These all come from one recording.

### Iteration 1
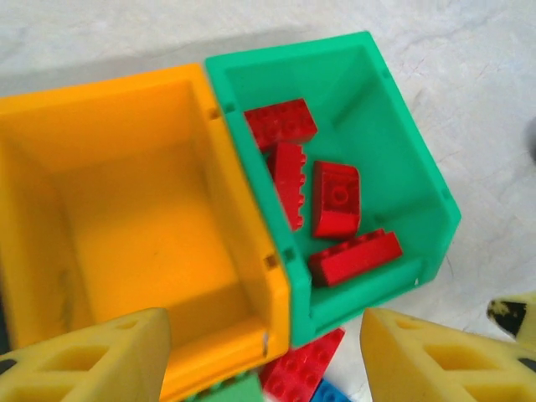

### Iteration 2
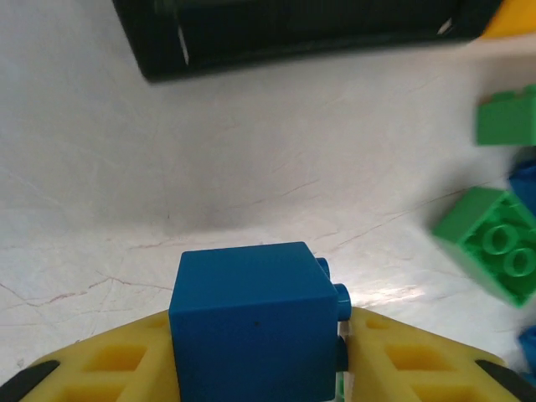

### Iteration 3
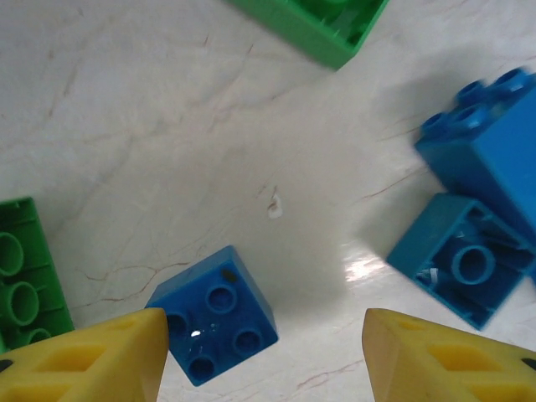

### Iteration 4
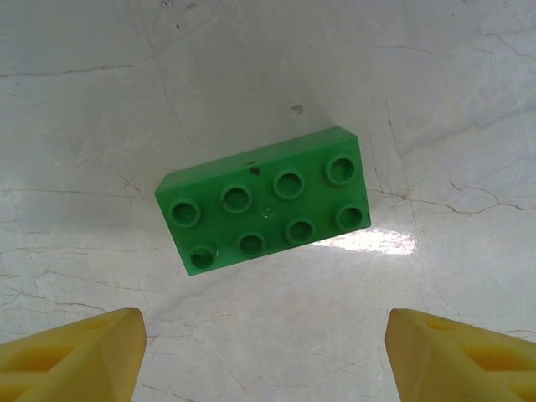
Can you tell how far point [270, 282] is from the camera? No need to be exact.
14 cm
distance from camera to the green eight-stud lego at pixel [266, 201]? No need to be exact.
10 cm
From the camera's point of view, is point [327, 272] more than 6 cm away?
yes
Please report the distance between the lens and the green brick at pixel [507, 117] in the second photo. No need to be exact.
14 cm
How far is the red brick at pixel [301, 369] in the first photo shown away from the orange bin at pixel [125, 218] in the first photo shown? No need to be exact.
16 cm
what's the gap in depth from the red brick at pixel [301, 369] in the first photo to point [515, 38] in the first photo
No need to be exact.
16 cm
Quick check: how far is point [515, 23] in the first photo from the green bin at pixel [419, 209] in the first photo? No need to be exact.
33 cm
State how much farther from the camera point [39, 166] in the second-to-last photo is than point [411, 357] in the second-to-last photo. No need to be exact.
5 cm
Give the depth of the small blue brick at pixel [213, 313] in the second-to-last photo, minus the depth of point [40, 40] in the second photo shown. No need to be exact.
-3 cm
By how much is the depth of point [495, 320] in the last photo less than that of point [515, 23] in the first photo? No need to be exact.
23 cm
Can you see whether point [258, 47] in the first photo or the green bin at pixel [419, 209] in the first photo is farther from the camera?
point [258, 47] in the first photo
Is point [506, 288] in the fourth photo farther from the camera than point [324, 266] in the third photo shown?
yes
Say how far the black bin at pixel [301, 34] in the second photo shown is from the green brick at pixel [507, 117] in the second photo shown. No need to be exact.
10 cm
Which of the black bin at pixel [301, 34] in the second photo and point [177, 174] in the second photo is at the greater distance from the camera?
point [177, 174] in the second photo
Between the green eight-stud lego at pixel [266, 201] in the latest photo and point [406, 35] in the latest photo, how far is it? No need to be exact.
7 cm
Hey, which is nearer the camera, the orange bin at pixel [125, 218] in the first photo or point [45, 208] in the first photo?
point [45, 208] in the first photo
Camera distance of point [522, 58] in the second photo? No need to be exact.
15 cm
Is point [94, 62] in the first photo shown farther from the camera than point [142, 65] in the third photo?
yes
